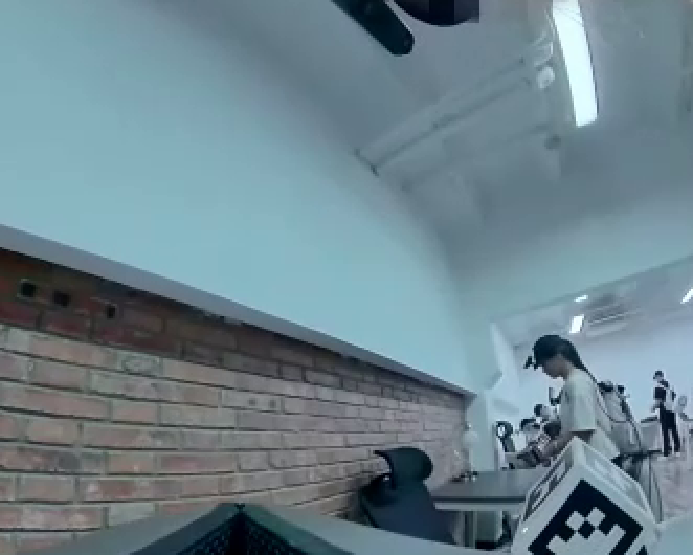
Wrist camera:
In camera coordinates, the spot at pixel column 227, row 530 has a depth of 7 cm.
The camera depth at the spot at pixel column 430, row 179 is 304 cm.
Of the spot at pixel column 30, row 116 and the spot at pixel column 465, row 321, the more distant from the viewpoint is the spot at pixel column 465, row 321.
The distance between the lens and the spot at pixel column 526, row 271 is 329 cm.
From the lens, the spot at pixel column 352, row 497 is about 111 cm away.
